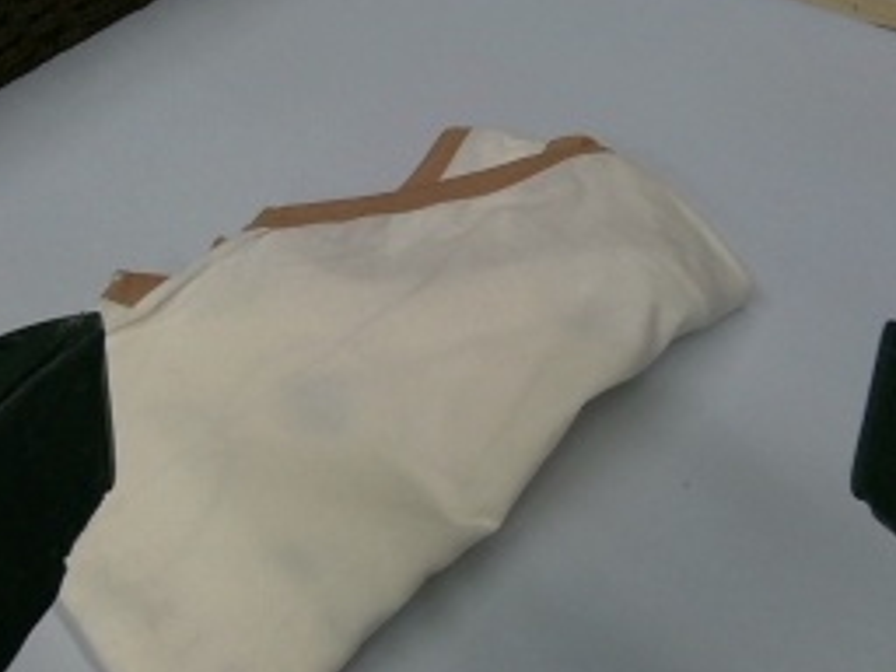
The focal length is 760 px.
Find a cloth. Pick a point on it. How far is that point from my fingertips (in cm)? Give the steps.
Where the fingertips would meet: at (465, 324), depth ≈ 11.2 cm
Cloth: at (358, 372), depth ≈ 24.6 cm
Forward = object depth - fingertip depth = 24.6 - 11.2 = 13.4 cm
Right of the fingertips ≈ -2.4 cm
Down from the fingertips ≈ 2.4 cm
Straight-line distance = √(forward² + right² + down²) = √(13.4² + (-2.4)² + 2.4²) = 13.8 cm
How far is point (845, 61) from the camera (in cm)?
33.0
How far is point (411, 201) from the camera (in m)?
0.284
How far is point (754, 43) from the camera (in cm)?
34.4
